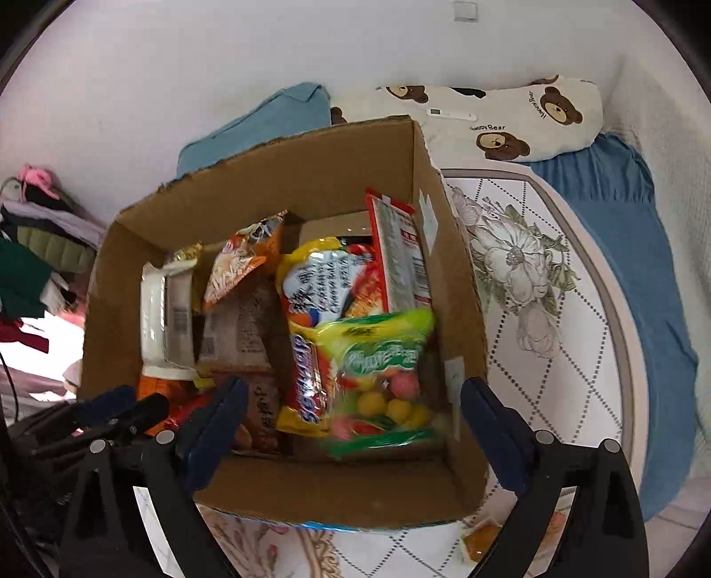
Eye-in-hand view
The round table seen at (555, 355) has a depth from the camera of 19 cm.
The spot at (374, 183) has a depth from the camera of 23 cm.
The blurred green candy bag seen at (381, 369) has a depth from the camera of 18 cm.
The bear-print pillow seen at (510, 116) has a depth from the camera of 61 cm.
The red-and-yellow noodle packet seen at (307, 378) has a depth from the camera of 19 cm.
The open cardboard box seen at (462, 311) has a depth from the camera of 14 cm.
